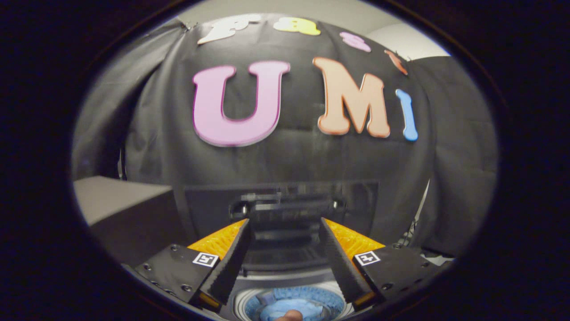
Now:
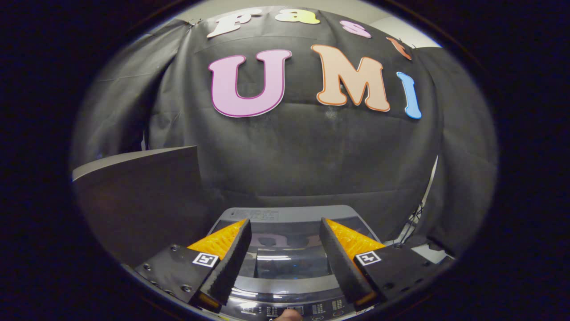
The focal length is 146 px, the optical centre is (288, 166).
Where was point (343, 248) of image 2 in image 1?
on the gripper
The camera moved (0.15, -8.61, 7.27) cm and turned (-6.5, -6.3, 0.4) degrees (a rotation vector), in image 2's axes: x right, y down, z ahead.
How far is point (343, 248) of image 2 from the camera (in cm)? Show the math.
Match in image 1: it moves with the camera, so can't triangulate
Depth ~ 8.5 cm
